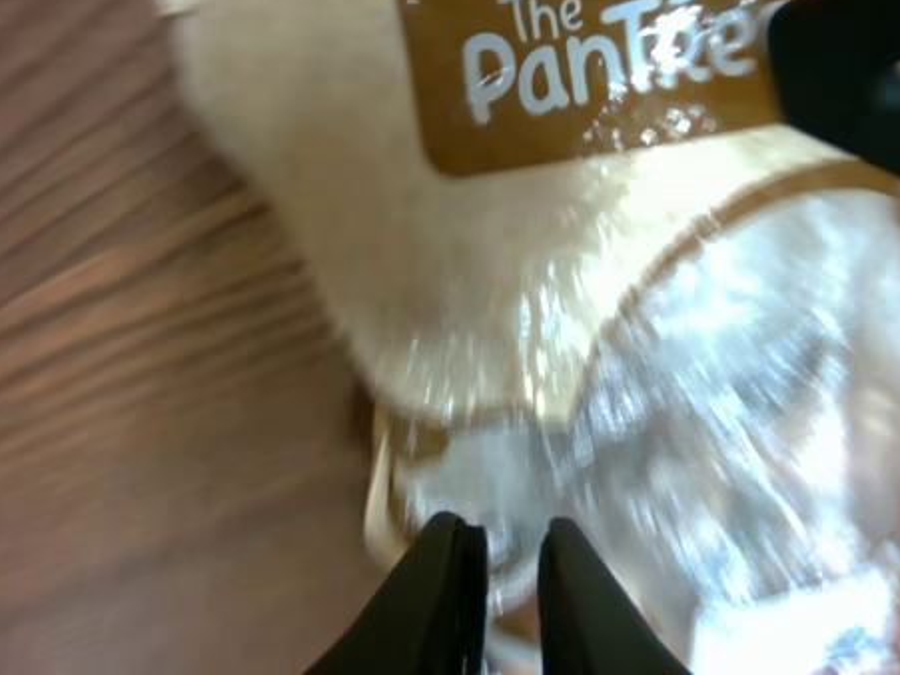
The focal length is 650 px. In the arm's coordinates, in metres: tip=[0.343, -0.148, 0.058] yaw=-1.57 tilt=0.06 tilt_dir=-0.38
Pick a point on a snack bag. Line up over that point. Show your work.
Snack bag: pixel (665, 356)
Spot straight below the gripper: (496, 379)
Offset right in the image ≈ 0.038 m
Offset up in the image ≈ 0.005 m
Image right, in the arm's axes = (cos(yaw), sin(yaw)) = (cos(-1.57), sin(-1.57)) = (0.001, -1.000)
Image up, in the arm's axes = (-sin(yaw), cos(yaw)) = (1.000, 0.001)
Move = offset right * image right + offset up * image up = 0.038 * (0.001, -1.000) + 0.005 * (1.000, 0.001) = (0.005, -0.038) m
Target = tip + move = (0.343, -0.148) + (0.005, -0.038) = (0.348, -0.186) m
Distance to move = sqrt(0.005^2 + (-0.038)^2) = 0.038 m
Lined up before the move (within 0.02 m)? 0.038 >= 0.02, so no
